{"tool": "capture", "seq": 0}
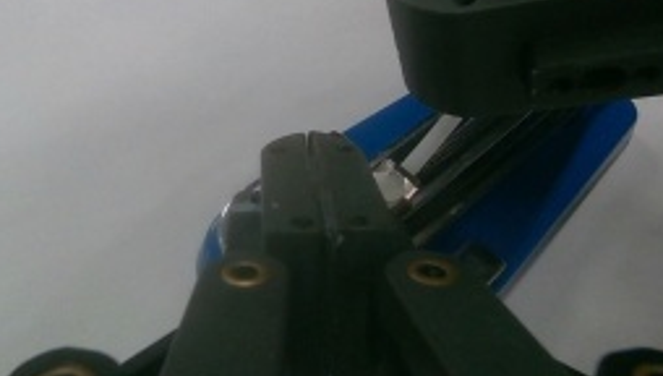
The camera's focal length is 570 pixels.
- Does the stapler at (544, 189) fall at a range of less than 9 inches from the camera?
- yes
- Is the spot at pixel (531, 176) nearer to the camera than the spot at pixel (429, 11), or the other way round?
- the spot at pixel (429, 11)
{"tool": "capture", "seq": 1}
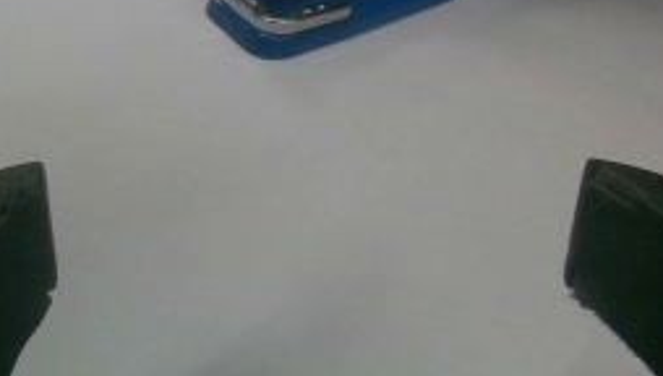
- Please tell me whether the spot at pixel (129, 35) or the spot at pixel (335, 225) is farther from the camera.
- the spot at pixel (129, 35)
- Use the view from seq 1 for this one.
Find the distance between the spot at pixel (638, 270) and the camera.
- 3.3 inches
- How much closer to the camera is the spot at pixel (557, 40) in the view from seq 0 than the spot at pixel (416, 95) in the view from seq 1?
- 6.6 inches
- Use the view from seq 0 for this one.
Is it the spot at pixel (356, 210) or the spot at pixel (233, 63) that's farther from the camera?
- the spot at pixel (233, 63)
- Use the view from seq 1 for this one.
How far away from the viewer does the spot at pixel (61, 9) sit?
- 9.7 inches
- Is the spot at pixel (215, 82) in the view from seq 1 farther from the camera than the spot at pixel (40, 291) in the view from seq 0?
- yes
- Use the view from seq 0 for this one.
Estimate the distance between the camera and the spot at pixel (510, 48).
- 3.2 inches
